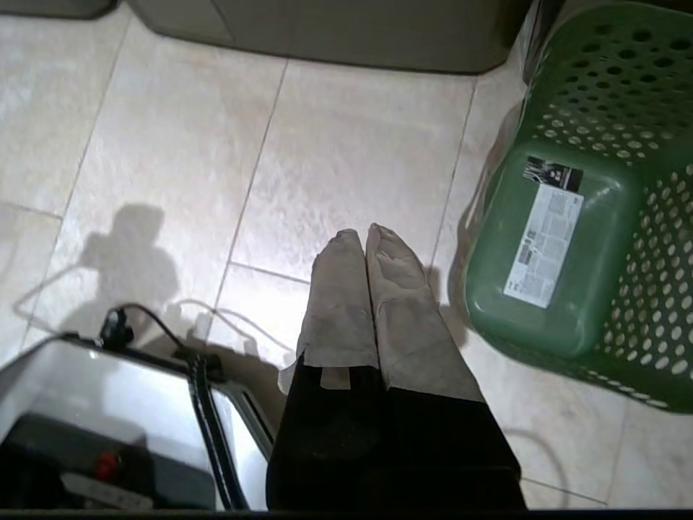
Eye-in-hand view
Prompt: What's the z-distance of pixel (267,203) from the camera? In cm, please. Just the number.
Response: 83.8

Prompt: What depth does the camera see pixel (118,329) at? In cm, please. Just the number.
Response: 59.4

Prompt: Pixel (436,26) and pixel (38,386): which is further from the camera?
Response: pixel (436,26)

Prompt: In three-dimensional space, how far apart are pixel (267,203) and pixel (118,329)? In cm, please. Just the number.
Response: 34.7

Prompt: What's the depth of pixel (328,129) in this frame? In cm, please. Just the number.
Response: 84.9

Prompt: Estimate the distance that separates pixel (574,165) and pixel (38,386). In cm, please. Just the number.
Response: 85.5

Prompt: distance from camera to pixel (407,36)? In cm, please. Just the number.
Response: 74.2

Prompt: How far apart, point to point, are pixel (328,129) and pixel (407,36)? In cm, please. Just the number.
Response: 20.5

